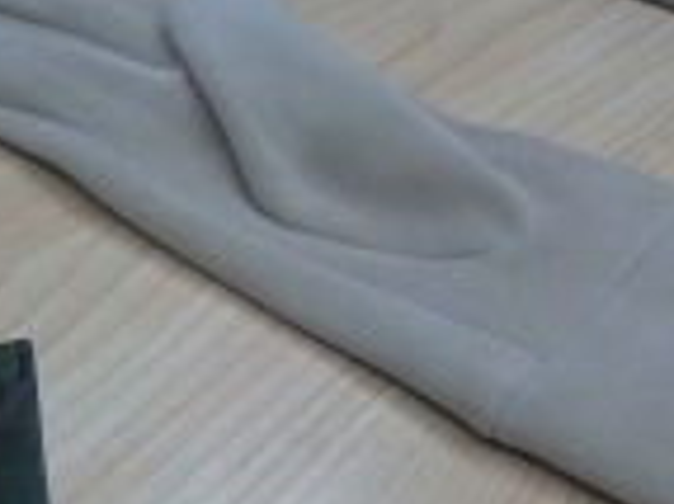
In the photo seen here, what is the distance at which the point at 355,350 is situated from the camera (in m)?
0.196

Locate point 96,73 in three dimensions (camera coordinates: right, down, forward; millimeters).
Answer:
(-56, -42, 252)

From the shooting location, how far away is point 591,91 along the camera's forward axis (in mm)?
287

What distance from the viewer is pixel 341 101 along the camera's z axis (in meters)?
0.233

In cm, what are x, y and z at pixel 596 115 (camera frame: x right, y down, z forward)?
(7.0, -3.6, 27.7)

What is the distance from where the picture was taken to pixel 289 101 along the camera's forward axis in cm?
23.5

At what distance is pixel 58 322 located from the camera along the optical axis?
0.646 feet

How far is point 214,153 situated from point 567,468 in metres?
0.113

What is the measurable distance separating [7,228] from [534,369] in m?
0.113

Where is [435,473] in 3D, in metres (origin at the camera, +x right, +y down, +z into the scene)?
(0.017, 0.038, 0.172)

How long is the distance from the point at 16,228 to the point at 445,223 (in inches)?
3.58

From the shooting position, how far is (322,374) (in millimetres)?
191

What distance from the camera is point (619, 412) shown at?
181mm

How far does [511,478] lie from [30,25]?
0.170 m

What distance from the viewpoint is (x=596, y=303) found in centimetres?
20.8

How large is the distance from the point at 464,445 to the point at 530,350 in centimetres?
2.7

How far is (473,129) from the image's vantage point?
10.18 inches

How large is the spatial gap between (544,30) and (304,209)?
0.423ft
